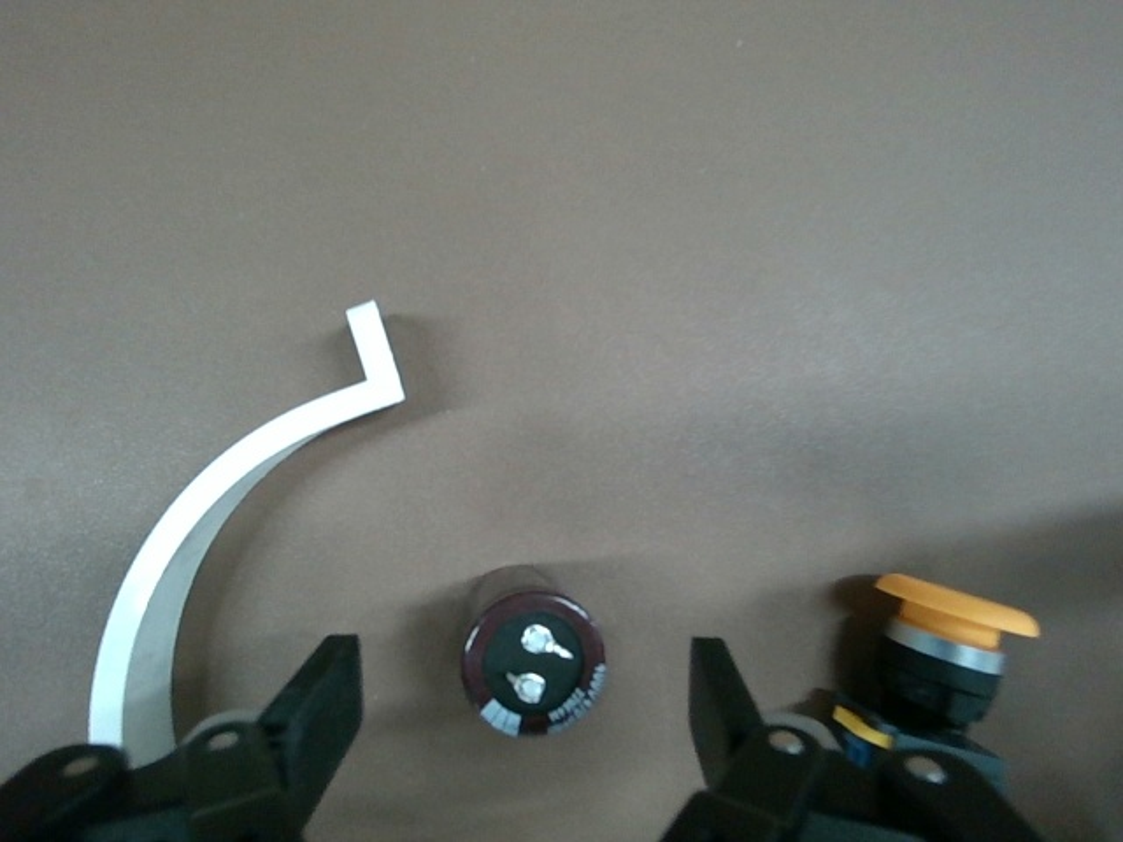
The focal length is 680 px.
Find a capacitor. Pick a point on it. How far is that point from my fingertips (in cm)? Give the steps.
Where the fingertips would meet: at (524, 685), depth ≈ 16.4 cm
Capacitor: at (536, 663), depth ≈ 13.2 cm
Forward = object depth − fingertip depth = 13.2 − 16.4 = -3.2 cm
Right of the fingertips ≈ 0.4 cm
Down from the fingertips ≈ -1.6 cm
Total distance = √(forward² + right² + down²) = √((-3.2)² + 0.4² + (-1.6)²) = 3.6 cm
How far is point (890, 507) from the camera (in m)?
0.200
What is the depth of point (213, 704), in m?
0.168
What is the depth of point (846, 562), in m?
0.196
